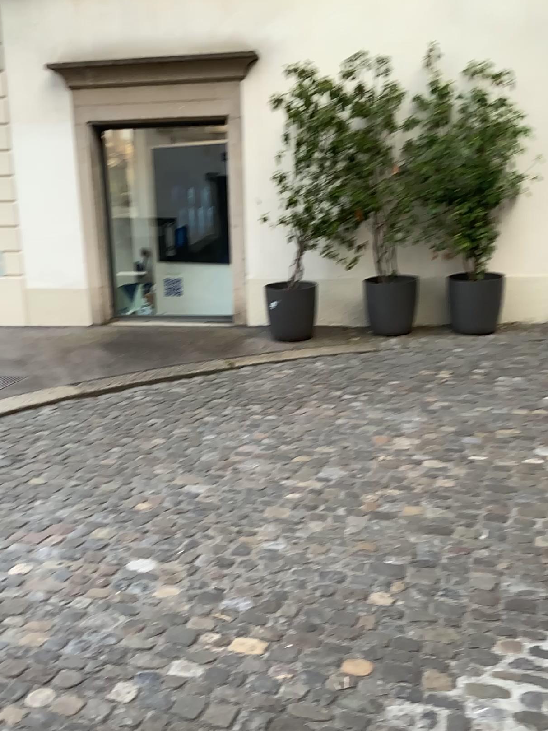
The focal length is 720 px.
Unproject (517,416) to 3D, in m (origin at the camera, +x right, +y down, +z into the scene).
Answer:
(1.56, 0.33, 4.64)

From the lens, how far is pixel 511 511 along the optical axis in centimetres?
332

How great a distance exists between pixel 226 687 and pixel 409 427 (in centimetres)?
259

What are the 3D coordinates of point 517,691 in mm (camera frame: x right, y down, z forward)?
(730, 977, 2158)

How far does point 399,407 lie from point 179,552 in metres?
2.29

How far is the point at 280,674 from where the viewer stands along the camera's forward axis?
2285mm

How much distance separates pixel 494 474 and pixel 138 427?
2.33 metres

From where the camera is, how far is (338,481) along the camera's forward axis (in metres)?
3.78

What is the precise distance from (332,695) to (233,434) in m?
2.52

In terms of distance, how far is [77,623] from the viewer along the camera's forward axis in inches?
104

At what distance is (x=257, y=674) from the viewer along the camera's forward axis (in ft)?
7.52

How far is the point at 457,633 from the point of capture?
2.45 m

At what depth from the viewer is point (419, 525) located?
10.6ft

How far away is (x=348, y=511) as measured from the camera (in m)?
3.42

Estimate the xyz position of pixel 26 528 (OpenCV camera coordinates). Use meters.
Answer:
(-1.19, 0.79, 3.45)

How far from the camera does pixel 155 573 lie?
296 cm
